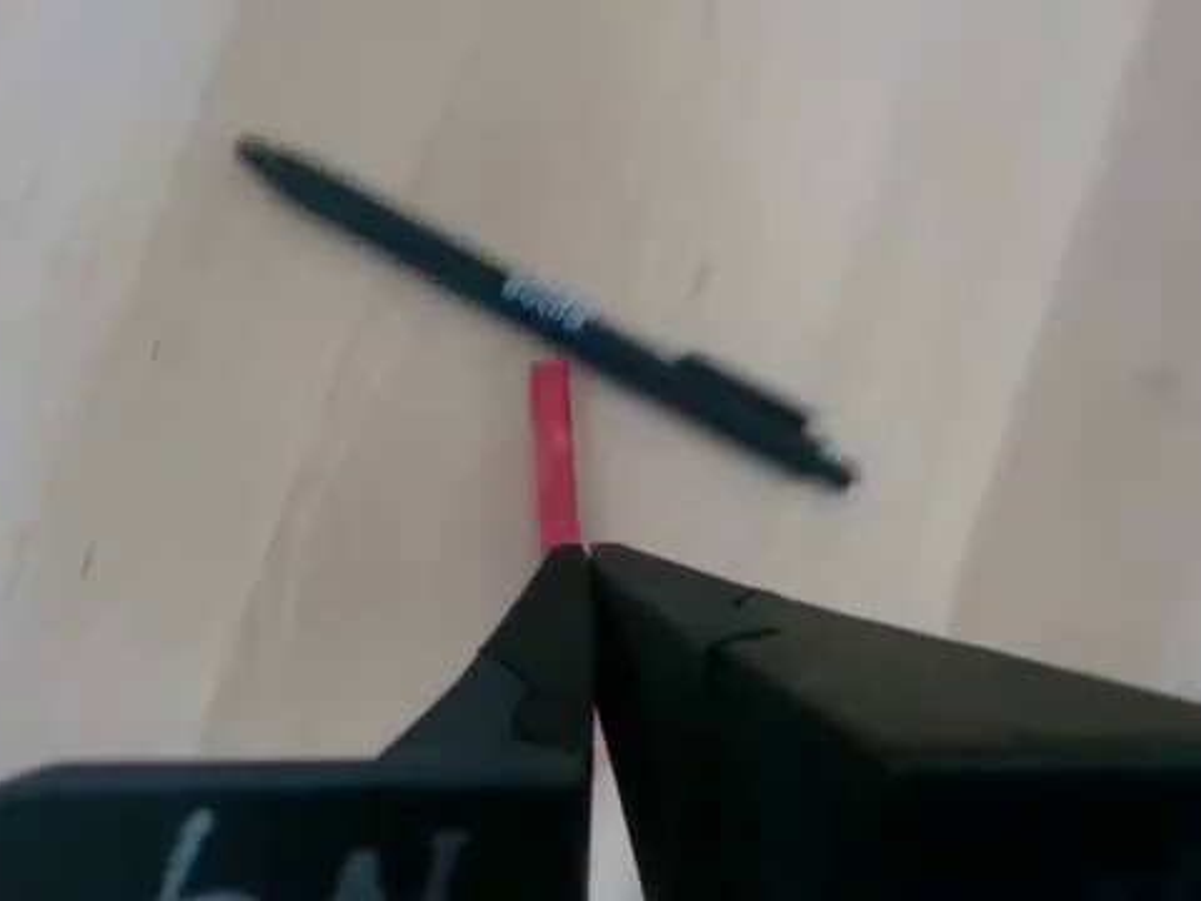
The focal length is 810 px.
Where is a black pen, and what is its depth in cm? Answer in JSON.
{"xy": [751, 416], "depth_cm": 17.0}
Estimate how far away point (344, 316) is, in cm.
17.2
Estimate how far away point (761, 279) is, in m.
0.175
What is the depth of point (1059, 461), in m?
0.176
